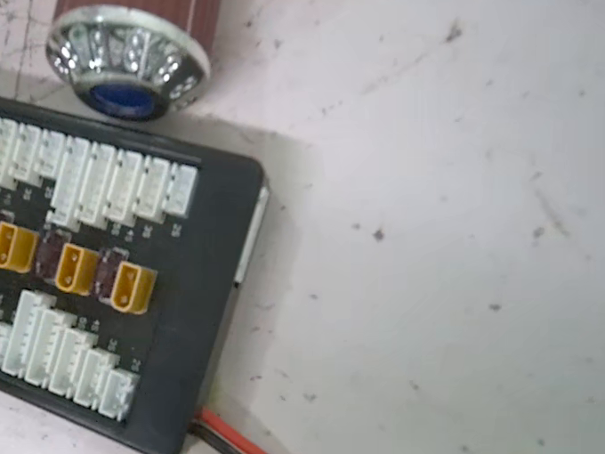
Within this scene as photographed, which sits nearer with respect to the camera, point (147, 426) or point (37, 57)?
point (147, 426)

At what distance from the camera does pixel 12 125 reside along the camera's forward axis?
145mm

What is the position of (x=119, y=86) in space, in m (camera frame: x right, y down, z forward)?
(-0.041, -0.030, 0.135)

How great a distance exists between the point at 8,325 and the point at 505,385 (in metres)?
0.117

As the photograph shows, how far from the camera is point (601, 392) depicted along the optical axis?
0.147 meters

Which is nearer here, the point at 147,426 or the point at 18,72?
the point at 147,426

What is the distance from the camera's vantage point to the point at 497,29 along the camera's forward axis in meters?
0.160

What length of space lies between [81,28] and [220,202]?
4.6 centimetres

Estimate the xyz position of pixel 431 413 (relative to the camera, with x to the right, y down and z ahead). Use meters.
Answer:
(0.028, 0.040, 0.147)

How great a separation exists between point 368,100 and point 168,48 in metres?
0.050

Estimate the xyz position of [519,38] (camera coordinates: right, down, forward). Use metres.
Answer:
(0.043, -0.036, 0.159)

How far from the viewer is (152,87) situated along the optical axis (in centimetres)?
13.6

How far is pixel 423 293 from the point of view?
15.1 centimetres

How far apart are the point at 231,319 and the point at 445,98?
6.7 cm

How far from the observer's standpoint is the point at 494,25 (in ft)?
0.525

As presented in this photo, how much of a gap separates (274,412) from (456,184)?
6.4cm

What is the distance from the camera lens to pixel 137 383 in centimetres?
13.3

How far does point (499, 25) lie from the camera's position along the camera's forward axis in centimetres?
16.0

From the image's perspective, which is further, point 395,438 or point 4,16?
point 4,16

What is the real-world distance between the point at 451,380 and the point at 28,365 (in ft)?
0.325

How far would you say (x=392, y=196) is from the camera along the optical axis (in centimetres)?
15.5
